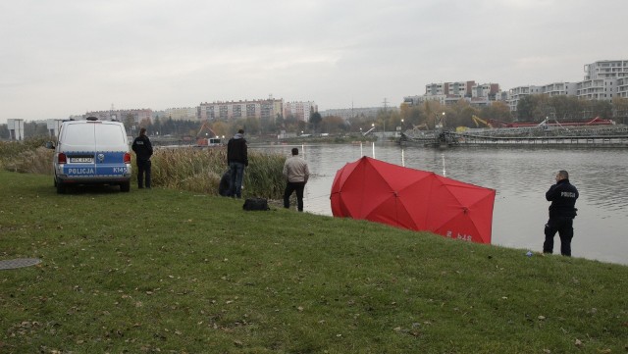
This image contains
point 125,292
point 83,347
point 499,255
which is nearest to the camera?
point 83,347

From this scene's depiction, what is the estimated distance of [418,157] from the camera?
6400cm

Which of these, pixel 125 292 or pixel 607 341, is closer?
pixel 607 341

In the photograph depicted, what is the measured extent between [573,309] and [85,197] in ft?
39.5

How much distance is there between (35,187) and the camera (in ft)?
54.7

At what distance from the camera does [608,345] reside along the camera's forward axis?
516cm

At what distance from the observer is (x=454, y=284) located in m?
6.79

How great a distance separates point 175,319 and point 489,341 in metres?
3.12

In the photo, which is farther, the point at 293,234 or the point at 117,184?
the point at 117,184

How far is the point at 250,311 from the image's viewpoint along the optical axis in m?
5.89

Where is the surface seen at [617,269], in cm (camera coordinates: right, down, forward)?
(439, 133, 789)

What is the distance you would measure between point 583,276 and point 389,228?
4002 millimetres

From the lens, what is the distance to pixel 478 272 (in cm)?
736

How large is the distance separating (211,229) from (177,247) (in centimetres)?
153

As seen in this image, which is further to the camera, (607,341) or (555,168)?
(555,168)

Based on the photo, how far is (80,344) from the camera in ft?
16.4

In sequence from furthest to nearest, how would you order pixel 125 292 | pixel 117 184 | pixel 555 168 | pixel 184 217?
1. pixel 555 168
2. pixel 117 184
3. pixel 184 217
4. pixel 125 292

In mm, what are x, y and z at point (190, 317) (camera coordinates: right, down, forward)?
(-1284, 1463, 5695)

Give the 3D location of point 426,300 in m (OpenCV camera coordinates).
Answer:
(1.28, 1.41, 6.21)

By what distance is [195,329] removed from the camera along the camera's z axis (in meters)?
5.38

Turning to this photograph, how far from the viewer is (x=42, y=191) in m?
15.7

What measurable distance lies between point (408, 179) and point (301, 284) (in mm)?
7831

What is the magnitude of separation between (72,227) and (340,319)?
6.40 m
